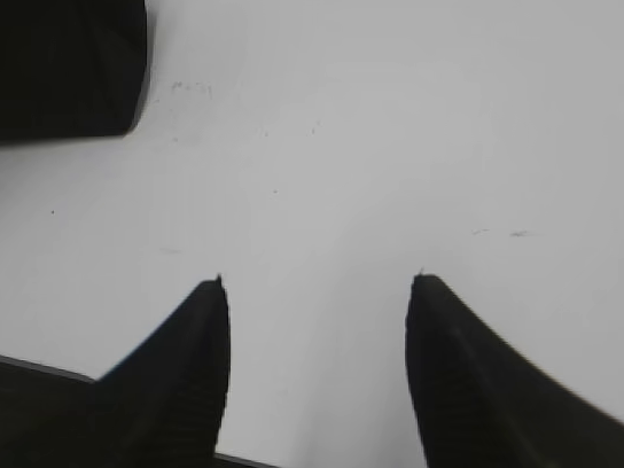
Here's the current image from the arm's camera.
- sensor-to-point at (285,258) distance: 37.2 centimeters.
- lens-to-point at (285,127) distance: 42.7 centimeters.
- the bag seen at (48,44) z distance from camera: 36.5 centimeters.
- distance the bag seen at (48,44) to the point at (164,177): 11.1 centimeters.
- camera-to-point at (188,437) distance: 8.7 centimeters.
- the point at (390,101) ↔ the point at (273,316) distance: 19.9 centimeters.
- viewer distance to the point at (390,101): 44.0 centimeters.
